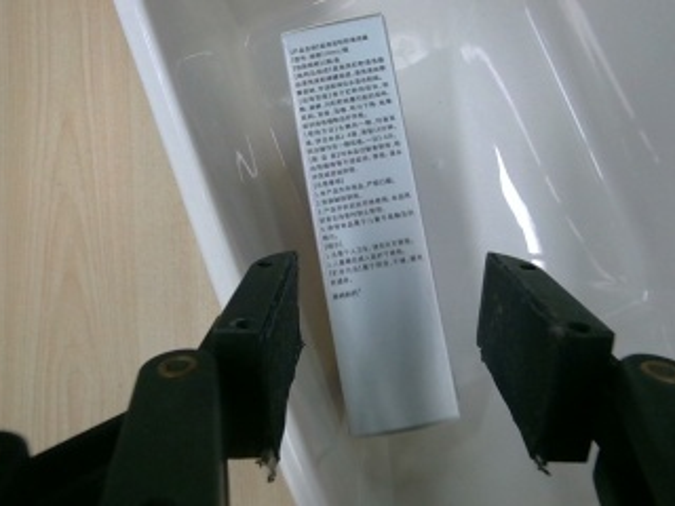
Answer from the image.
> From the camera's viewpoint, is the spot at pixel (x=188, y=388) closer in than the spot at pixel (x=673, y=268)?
yep
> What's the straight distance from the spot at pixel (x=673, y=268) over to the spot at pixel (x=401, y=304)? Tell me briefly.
They're about 170 mm apart.
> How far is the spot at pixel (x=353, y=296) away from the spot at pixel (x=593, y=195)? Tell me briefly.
I get 159 mm.
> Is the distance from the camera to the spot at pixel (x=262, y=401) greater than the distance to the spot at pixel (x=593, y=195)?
nope
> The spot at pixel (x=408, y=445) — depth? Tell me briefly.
Around 232 mm.
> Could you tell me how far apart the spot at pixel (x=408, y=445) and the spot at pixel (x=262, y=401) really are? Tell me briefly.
Approximately 181 mm.
